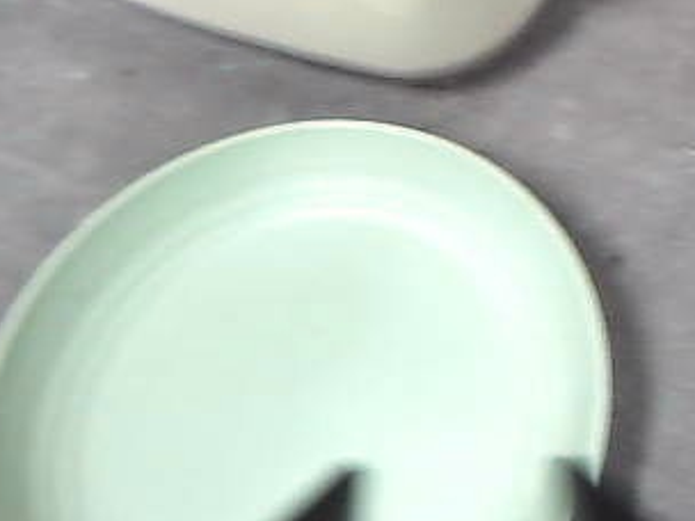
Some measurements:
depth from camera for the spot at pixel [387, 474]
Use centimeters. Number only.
32.1
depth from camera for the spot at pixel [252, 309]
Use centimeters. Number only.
35.9
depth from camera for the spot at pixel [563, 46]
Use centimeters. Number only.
38.3
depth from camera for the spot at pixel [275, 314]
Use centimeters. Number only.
35.7
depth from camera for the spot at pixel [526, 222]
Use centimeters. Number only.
32.5
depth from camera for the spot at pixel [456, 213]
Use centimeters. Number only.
34.8
